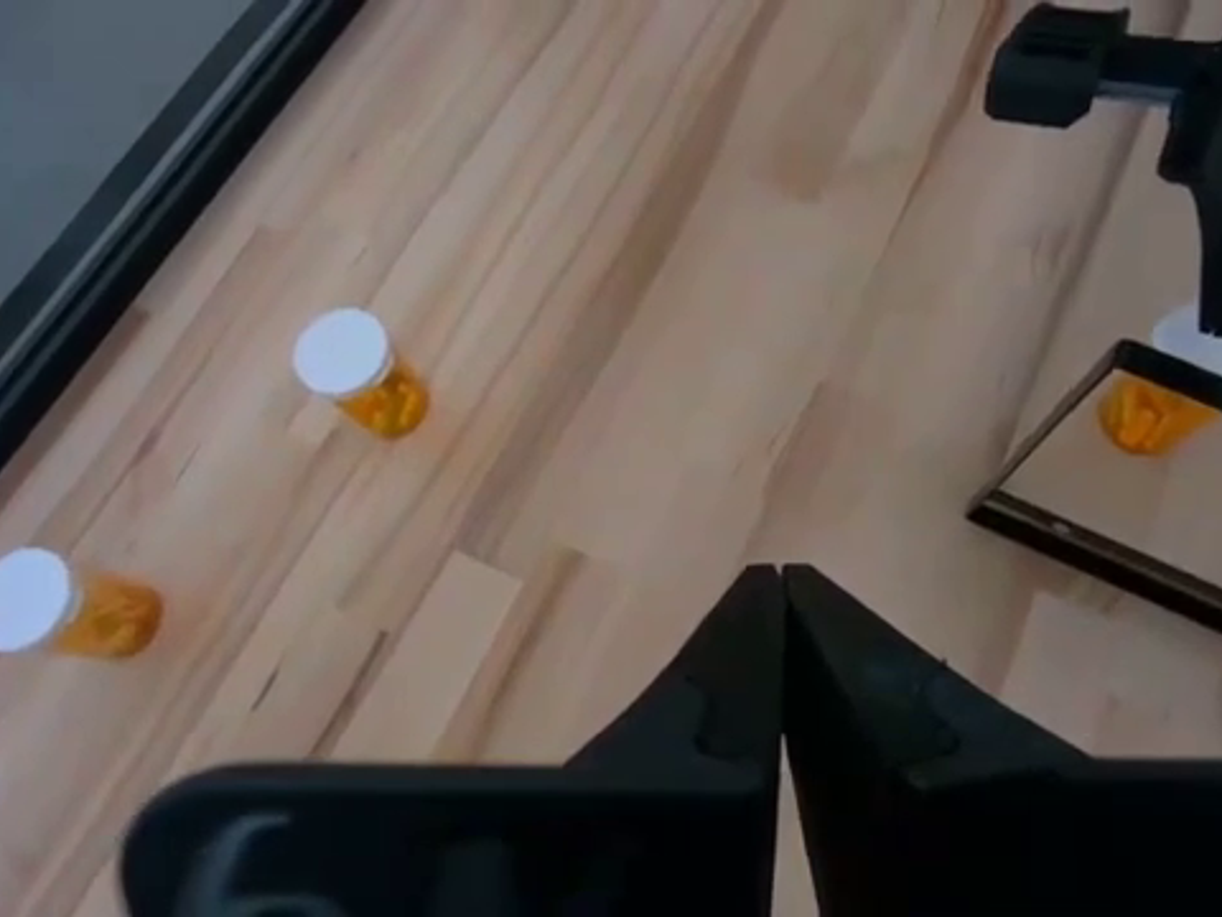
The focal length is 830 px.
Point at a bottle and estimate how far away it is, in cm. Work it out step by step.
Pixel: (352, 368)
Opposite edges: (311, 322), (416, 426)
Apparent size = sqrt((416 - 311)**2 + (426 - 322)**2) = 148 px
Physical size ~ 7.5 cm
Depth = focal length * physical size / apparent size = 830 * 7.5 / 148 = 42.1 cm
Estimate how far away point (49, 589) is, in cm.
35.5
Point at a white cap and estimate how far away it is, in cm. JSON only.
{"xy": [24, 594], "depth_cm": 35.5}
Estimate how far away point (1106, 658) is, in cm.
39.4
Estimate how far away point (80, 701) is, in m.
0.41
